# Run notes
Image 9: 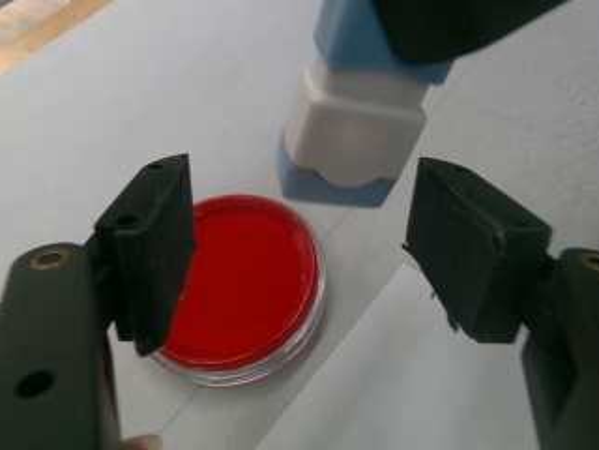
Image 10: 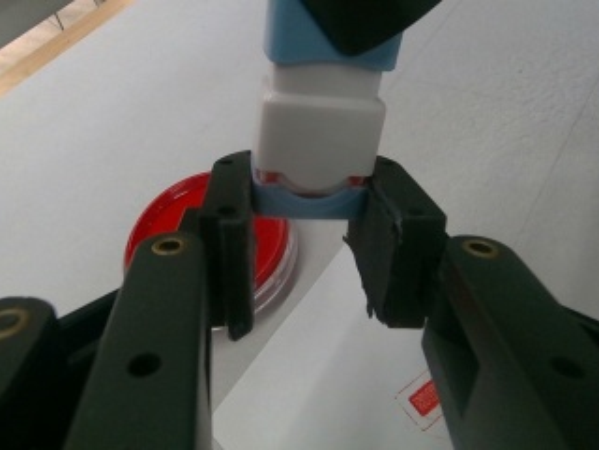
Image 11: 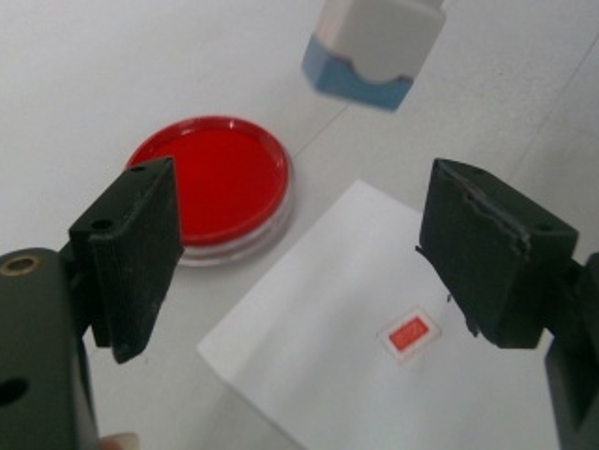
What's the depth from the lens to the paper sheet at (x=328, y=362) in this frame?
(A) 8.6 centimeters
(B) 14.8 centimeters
(B) 14.8 centimeters
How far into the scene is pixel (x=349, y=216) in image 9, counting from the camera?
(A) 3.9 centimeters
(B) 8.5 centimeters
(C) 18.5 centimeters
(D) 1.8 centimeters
(C) 18.5 centimeters
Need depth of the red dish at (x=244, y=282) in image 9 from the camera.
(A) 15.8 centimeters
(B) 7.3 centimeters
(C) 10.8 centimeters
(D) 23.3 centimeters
(A) 15.8 centimeters
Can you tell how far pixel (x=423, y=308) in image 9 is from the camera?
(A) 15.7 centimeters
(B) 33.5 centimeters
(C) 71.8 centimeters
(A) 15.7 centimeters
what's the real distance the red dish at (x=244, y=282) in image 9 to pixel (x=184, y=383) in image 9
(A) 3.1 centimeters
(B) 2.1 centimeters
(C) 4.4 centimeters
(C) 4.4 centimeters
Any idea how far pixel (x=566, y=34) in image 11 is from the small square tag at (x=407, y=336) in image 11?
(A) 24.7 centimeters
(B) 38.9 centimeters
(A) 24.7 centimeters
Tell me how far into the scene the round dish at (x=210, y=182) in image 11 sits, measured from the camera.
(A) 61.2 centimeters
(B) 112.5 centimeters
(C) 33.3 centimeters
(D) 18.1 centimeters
(D) 18.1 centimeters
